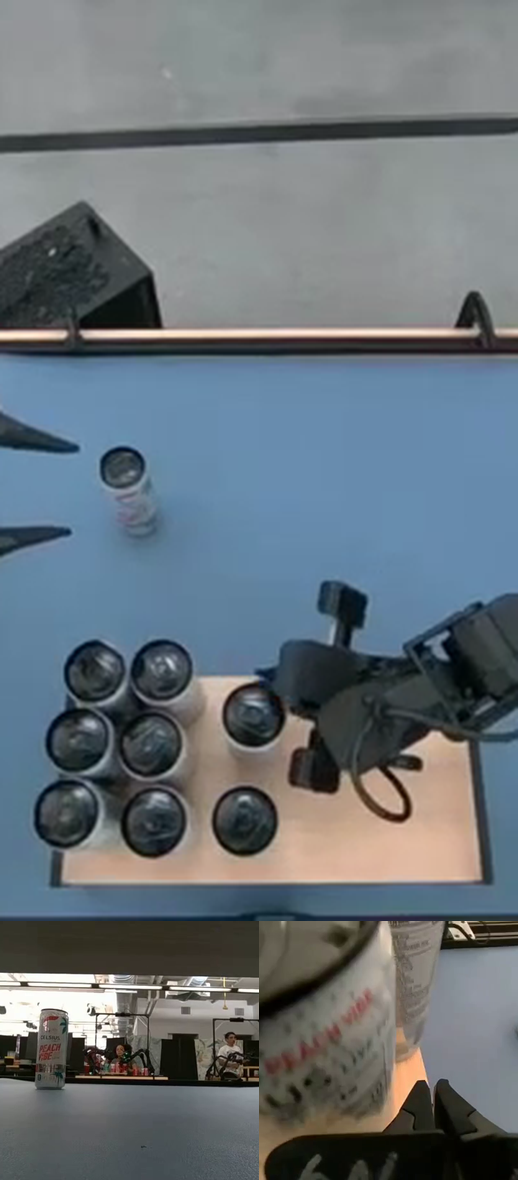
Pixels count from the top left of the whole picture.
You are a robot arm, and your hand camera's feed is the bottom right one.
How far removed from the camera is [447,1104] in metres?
0.077

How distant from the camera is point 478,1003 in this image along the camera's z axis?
452mm

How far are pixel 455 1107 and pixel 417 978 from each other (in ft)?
0.247

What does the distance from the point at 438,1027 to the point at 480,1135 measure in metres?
0.379

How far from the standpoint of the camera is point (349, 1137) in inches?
1.46

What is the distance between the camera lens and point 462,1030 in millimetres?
419

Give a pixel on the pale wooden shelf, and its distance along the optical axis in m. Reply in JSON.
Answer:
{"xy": [404, 1083], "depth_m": 0.182}

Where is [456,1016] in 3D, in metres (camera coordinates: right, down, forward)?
(0.130, -0.065, 0.437)

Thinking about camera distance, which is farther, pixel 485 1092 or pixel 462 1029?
pixel 462 1029

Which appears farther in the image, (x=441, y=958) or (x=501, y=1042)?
(x=441, y=958)

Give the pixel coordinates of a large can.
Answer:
(286, 1044)

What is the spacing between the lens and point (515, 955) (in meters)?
0.526

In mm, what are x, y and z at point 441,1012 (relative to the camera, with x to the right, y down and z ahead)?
(104, -74, 442)

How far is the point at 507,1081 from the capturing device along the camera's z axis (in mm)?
365

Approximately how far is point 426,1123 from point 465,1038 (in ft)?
1.207

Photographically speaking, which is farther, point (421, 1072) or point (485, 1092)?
point (485, 1092)

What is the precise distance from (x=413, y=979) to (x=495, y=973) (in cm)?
45.5

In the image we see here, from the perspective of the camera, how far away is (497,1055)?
39.0cm

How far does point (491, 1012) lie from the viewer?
17.35 inches
